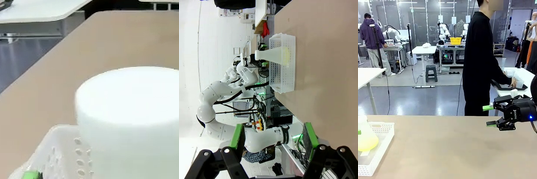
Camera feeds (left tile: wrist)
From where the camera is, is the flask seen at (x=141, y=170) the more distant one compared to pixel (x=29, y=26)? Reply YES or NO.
NO.
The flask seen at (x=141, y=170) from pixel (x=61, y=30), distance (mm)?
About 1132 mm.
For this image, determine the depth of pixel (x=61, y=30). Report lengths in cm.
About 120.3 cm.
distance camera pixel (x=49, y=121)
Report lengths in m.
About 0.438 m.
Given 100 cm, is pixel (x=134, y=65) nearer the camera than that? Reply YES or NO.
YES.
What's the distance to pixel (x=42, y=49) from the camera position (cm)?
About 372.9 cm.
